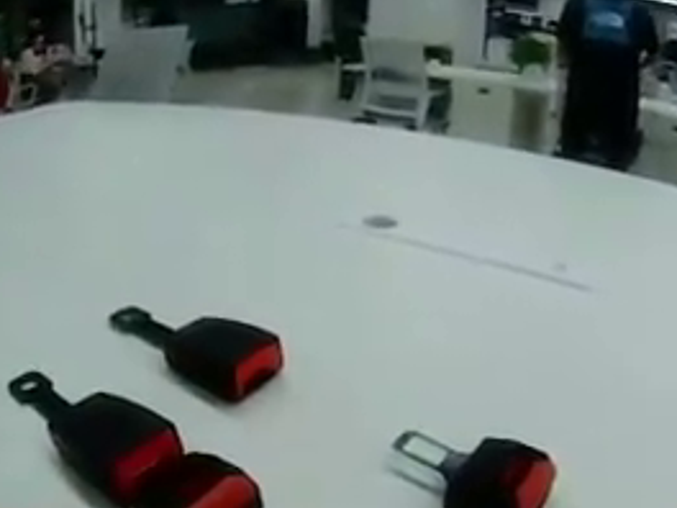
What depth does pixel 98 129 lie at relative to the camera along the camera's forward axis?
4.043ft

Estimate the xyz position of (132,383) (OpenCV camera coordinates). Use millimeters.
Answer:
(-143, 88, 349)

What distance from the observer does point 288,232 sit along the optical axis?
2.048 feet

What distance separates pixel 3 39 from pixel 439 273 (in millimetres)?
5580

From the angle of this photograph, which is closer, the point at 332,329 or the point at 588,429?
the point at 588,429

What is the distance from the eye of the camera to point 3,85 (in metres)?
3.915

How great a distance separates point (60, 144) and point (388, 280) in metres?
0.909

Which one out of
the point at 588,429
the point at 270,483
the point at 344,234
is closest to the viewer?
the point at 270,483

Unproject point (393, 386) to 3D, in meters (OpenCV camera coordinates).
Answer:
(0.038, 0.090, 0.364)

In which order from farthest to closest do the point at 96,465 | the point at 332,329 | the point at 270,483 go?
1. the point at 332,329
2. the point at 270,483
3. the point at 96,465

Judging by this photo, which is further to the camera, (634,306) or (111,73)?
(111,73)

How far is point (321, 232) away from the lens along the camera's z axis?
2.064ft

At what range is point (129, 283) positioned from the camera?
492 mm

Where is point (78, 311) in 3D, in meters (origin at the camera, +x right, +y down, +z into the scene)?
(-0.229, 0.048, 0.438)

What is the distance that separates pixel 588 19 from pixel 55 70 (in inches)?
162.00

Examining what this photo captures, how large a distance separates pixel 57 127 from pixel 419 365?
129.7 cm

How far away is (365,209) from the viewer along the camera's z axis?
0.711 metres

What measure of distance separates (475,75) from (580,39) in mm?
614

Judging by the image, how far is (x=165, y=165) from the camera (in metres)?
0.901

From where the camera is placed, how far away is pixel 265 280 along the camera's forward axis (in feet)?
1.667

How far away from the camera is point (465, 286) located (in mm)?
519

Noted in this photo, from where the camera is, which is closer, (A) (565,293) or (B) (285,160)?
(A) (565,293)

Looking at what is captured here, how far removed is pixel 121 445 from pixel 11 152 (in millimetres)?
1085
